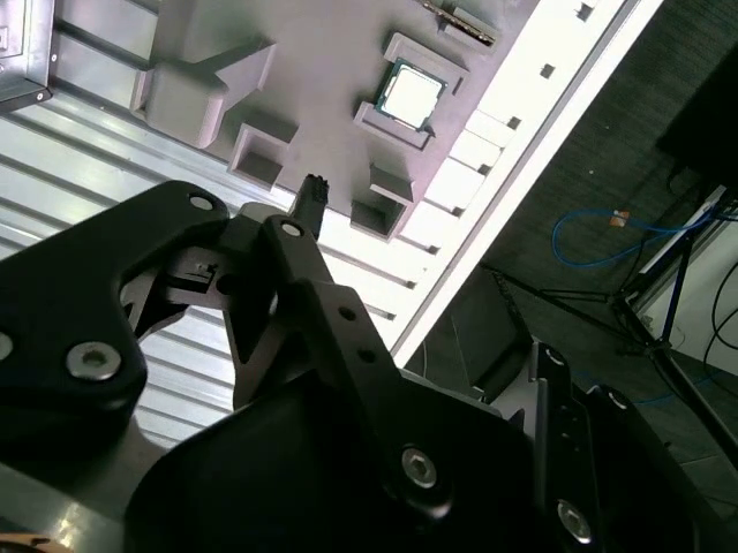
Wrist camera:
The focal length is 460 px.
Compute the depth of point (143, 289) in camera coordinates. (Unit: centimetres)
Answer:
8.8 cm
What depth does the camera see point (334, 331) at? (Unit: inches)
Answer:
3.2 in
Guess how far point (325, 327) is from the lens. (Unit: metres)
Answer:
0.083 m
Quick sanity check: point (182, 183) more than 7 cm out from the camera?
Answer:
Yes
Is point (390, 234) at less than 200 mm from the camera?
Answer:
No
